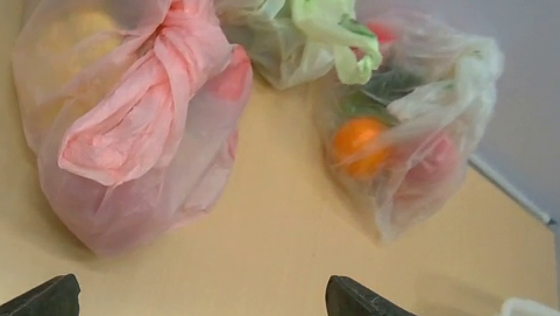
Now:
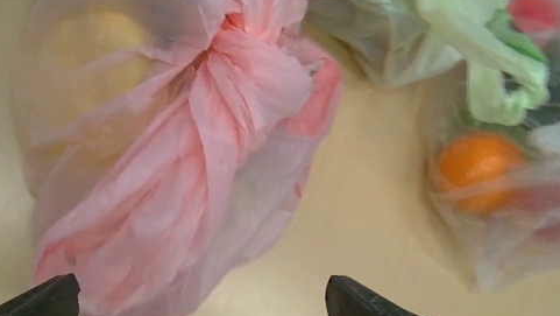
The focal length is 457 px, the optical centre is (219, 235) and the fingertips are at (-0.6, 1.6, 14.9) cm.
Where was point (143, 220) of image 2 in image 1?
[134, 118]
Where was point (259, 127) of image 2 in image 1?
[201, 68]
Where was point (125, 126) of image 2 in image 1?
[109, 77]
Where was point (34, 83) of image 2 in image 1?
[32, 67]
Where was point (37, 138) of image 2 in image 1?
[41, 99]
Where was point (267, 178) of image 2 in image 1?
[208, 127]
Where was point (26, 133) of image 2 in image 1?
[30, 100]
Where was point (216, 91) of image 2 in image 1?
[171, 45]
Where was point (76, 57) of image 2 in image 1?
[66, 44]
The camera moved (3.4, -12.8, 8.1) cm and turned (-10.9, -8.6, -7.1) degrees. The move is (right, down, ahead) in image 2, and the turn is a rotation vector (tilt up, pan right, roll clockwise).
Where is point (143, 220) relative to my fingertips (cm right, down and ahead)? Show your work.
Same point in image 1: (134, 118)
Lens distortion: small
Without the rotation = (134, 118) rotated by (10.9, 8.6, 7.1) degrees = (222, 16)
Parallax in y = 16 - 220 = -204 px
Pixels from centre = 16 - 235 = -219 px
Depth = (focal length × move down - pixels from centre × move ahead) / parallax = (457 × (-12.8) - (-219) × 8.1) / (-204) = (-5849.6 - (-1773.9)) / (-204) = -4075.7 / (-204) = 20.0 cm
Right of the camera = (x - centre x) × depth / focal length = (143 - 219) × 20.0 / 457 = -3.3 cm
Down from the camera = (y - centre y) × depth / focal length = (220 - 235) × 20.0 / 457 = -0.7 cm
Offset = (right, down, depth) - fingertips = (-3.3, -0.7, 20.0) - (-0.6, 1.6, 14.9) = (-2.7, -2.3, 5.1) cm
Between the fingers? no
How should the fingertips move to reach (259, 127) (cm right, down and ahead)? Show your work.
Same point in image 1: (201, 68)
Lens distortion: small
Without the rotation = (201, 68) rotated by (10.9, 8.6, 7.1) degrees = (300, -38)
Parallax in y = -38 - 127 = -165 px
Pixels from centre = -38 - 235 = -273 px
Depth = (focal length × move down - pixels from centre × move ahead) / parallax = (457 × (-12.8) - (-273) × 8.1) / (-165) = (-5849.6 - (-2211.3)) / (-165) = -3638.3 / (-165) = 22.1 cm
Right of the camera = (x - centre x) × depth / focal length = (259 - 219) × 22.1 / 457 = 1.9 cm
Down from the camera = (y - centre y) × depth / focal length = (127 - 235) × 22.1 / 457 = -5.2 cm
Offset = (right, down, depth) - fingertips = (1.9, -5.2, 22.1) - (-0.6, 1.6, 14.9) = (2.5, -6.8, 7.2) cm
Between the fingers? no
